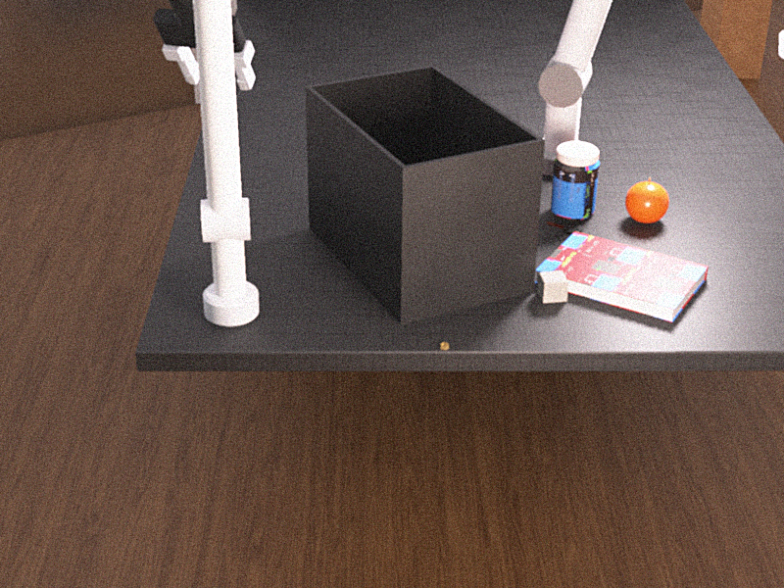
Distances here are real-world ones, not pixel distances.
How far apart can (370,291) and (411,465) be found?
82.5cm

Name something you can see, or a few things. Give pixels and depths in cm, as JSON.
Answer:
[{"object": "book", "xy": [626, 275], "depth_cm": 171.4}]

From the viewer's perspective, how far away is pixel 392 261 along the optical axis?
1618mm

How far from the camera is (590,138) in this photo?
2166 millimetres

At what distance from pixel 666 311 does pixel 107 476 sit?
1226 mm

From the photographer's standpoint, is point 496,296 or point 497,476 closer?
point 496,296

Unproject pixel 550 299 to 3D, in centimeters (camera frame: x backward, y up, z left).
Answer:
(-168.6, -0.7, -20.9)

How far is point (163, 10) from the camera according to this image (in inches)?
66.93

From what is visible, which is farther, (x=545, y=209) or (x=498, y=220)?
(x=545, y=209)

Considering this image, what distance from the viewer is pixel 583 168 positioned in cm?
185.5

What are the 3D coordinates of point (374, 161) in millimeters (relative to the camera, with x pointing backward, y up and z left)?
(-1599, 166, 22)

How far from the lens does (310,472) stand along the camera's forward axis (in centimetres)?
243.7

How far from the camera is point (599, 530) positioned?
230.0cm

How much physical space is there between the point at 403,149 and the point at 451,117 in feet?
0.331

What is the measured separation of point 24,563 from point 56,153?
1770 mm

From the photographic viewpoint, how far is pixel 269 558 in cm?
222.9

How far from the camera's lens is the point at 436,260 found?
1.616m

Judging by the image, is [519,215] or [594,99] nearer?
[519,215]
